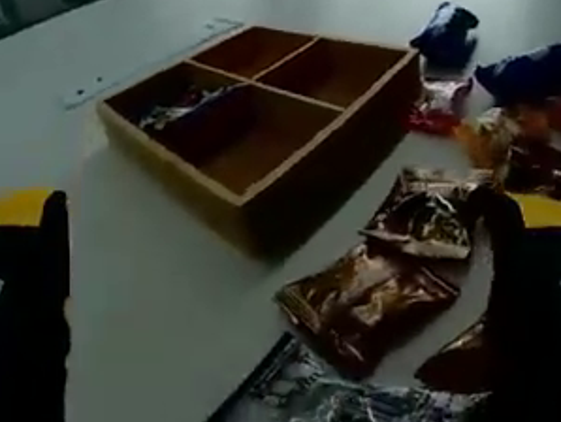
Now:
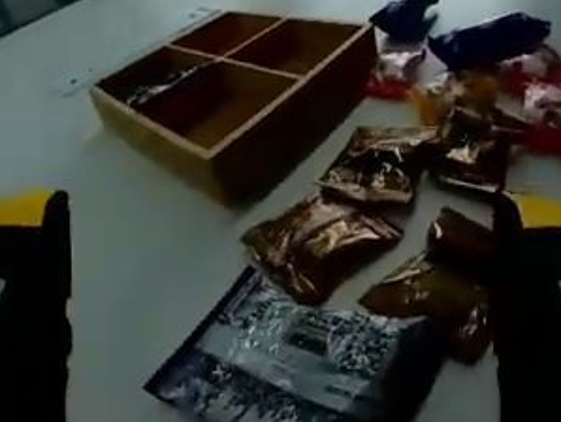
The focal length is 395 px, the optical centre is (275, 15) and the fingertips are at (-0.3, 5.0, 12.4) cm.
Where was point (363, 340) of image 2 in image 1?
[423, 421]
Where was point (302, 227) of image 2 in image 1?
[347, 287]
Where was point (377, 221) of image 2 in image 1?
[431, 279]
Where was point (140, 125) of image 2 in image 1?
[155, 154]
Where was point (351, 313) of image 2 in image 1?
[407, 390]
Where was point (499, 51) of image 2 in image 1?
[552, 85]
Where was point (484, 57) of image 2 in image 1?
[536, 90]
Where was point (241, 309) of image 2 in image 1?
[277, 382]
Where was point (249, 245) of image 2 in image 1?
[283, 305]
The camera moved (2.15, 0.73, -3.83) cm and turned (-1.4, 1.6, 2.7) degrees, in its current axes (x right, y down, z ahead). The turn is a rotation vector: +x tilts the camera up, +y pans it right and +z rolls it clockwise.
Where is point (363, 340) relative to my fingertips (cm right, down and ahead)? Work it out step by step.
Match in image 1: (423, 421)
Lens distortion: too large to triangulate
Estimated depth ≈ 11.9 cm
Right of the camera ≈ 3.6 cm
Down from the camera ≈ 13.5 cm
Offset = (right, down, depth) - fingertips = (3.6, 13.5, 11.9) - (-0.3, 5.0, 12.4) = (3.9, 8.5, -0.5) cm
Is that point where the fingertips would close? no
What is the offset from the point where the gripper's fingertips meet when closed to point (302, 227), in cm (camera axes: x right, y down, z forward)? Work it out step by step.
Match in image 1: (347, 287)
Lens distortion: too large to triangulate
Estimated depth ≈ 19.6 cm
Right of the camera ≈ 1.5 cm
Down from the camera ≈ 11.7 cm
Offset = (right, down, depth) - fingertips = (1.5, 11.7, 19.6) - (-0.3, 5.0, 12.4) = (1.8, 6.7, 7.2) cm
Is that point where the fingertips would close? no
